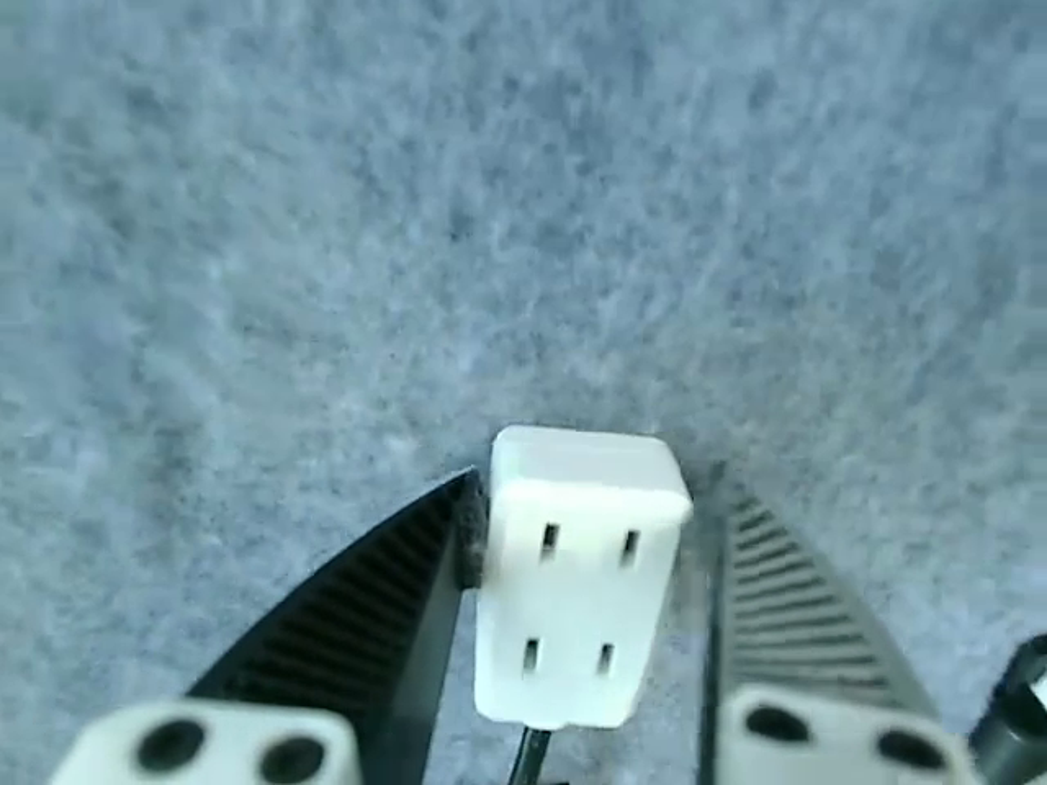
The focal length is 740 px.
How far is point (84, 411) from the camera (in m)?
0.111
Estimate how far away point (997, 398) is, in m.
0.122
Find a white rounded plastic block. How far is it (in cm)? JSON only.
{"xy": [591, 507], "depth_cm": 10.6}
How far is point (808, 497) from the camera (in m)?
0.131
